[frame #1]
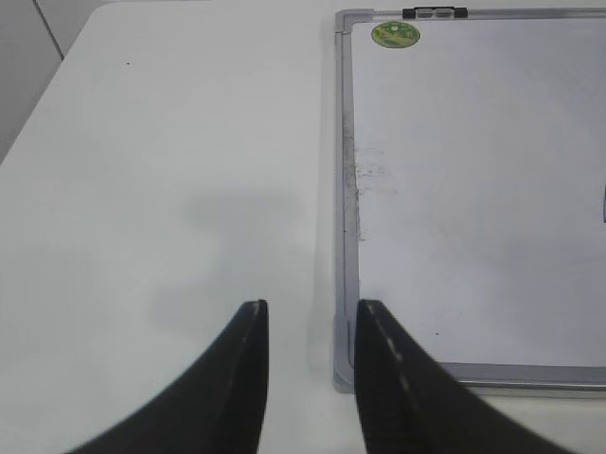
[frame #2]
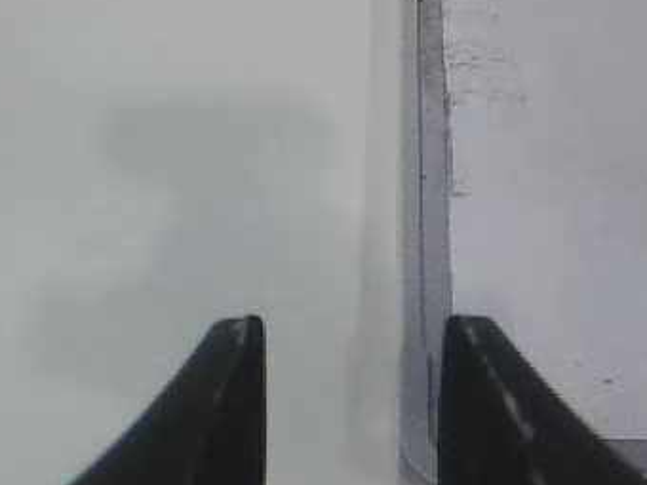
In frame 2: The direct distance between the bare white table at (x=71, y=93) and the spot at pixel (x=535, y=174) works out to 209 millimetres.
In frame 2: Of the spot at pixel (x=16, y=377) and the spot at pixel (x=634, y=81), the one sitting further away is the spot at pixel (x=634, y=81).
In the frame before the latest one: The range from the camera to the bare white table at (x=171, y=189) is 426 millimetres.
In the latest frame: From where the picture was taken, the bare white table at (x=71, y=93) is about 422 millimetres away.
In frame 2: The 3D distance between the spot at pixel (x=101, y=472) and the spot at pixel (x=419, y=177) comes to 309 millimetres.
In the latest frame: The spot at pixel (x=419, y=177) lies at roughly 384 millimetres from the camera.
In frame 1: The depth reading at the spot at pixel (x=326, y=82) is 514 millimetres.
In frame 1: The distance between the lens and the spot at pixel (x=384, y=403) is 85 millimetres.
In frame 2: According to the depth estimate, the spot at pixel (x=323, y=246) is 372 millimetres from the camera.
